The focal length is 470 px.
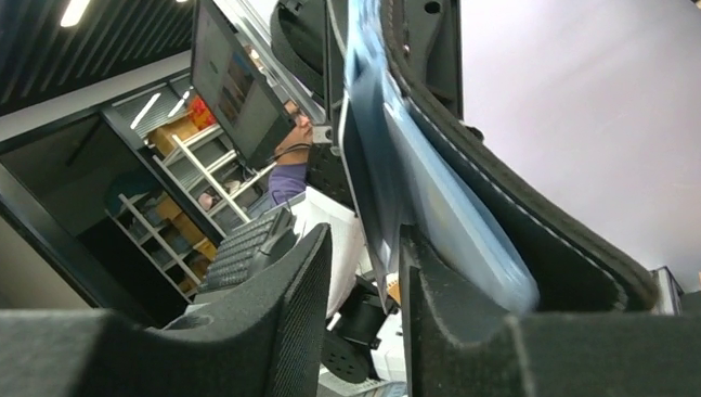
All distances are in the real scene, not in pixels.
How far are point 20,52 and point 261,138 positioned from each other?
11.588ft

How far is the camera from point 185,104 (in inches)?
181.37

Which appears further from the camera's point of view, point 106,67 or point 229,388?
point 106,67

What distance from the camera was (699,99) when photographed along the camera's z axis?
513mm

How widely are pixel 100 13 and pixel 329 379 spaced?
368.4 cm

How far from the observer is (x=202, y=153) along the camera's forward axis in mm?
4456

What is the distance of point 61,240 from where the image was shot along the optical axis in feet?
12.976

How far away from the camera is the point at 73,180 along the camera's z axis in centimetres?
429.8

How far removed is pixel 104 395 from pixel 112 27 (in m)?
4.493

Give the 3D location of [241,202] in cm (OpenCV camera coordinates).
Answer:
(-105.5, 3.0, 463.6)

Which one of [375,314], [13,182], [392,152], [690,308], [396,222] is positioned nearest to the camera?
[392,152]

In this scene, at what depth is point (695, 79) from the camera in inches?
19.87

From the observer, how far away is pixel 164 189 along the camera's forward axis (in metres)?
4.530

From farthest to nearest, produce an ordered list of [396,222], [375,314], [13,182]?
[13,182] > [375,314] > [396,222]

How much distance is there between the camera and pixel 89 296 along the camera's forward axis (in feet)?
12.864

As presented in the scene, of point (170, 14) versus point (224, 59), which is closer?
point (224, 59)

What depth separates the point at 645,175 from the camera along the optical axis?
587 millimetres

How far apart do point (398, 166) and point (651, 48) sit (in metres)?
0.540

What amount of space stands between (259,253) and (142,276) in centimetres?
426.6

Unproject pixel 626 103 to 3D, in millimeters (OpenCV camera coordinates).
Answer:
(346, -119, 553)

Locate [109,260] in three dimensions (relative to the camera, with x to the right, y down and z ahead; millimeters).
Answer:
(-2125, 546, 4315)

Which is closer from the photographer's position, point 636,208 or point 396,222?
point 396,222

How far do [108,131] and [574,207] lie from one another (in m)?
4.693
